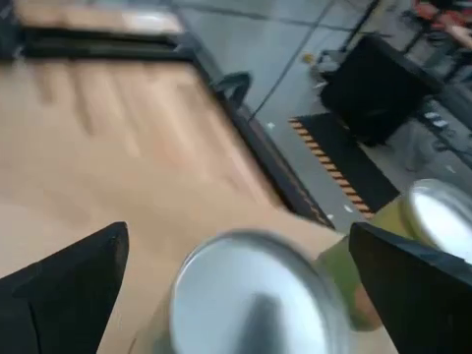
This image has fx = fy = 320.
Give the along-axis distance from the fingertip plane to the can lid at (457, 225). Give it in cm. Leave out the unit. 7.2
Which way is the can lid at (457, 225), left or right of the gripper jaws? right
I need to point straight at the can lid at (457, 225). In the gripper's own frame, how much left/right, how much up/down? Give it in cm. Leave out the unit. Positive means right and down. [13.6, 3.7]
